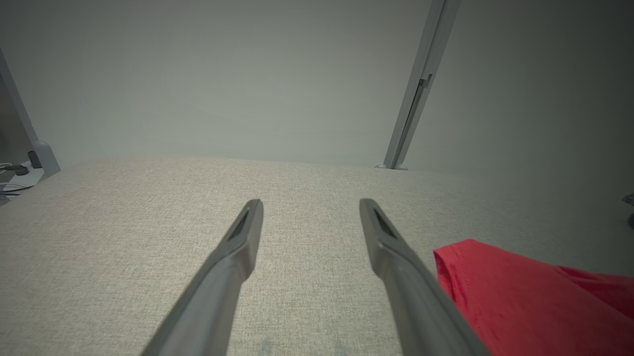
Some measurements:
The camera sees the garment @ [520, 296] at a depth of 154 mm.
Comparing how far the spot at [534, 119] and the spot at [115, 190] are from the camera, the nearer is the spot at [115, 190].
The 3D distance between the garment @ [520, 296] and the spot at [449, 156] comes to 705 mm.
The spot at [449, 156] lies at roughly 772 mm from the camera.
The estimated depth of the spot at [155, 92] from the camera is 591 mm.
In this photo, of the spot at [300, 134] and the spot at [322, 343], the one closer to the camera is the spot at [322, 343].
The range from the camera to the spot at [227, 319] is 68 mm.
